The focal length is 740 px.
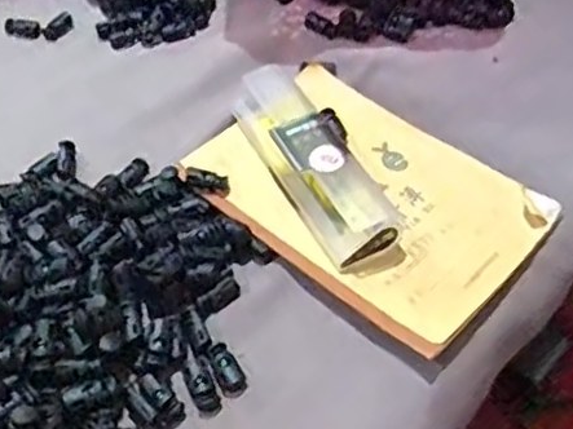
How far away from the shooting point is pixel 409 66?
56.3 centimetres

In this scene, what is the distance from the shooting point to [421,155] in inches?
19.74

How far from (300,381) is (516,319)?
13.6cm

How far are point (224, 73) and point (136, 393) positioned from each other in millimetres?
262

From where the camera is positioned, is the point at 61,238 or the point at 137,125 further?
the point at 137,125

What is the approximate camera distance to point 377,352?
421mm

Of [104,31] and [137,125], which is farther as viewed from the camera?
[104,31]

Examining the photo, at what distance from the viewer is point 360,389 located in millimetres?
411

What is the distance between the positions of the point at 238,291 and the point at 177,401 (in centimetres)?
7.5

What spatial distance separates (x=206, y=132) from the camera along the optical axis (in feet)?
1.701

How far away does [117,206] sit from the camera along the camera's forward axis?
46.1cm

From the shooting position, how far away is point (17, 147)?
1.697ft

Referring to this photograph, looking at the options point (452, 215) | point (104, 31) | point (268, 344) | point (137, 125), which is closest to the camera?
point (268, 344)

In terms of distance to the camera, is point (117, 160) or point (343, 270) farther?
point (117, 160)

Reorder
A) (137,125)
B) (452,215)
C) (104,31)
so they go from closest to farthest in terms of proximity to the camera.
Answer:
1. (452,215)
2. (137,125)
3. (104,31)

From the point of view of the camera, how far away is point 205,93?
21.40 inches

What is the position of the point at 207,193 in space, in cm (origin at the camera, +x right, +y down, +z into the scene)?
(-5.0, -1.4, 47.1)

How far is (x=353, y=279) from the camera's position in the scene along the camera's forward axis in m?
0.435

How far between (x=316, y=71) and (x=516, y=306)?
213mm

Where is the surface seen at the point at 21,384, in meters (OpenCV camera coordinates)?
(-0.137, 0.088, 0.381)

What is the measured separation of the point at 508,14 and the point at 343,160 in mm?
236

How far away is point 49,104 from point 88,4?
0.388 ft

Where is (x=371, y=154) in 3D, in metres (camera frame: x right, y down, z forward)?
(0.058, -0.041, 0.503)
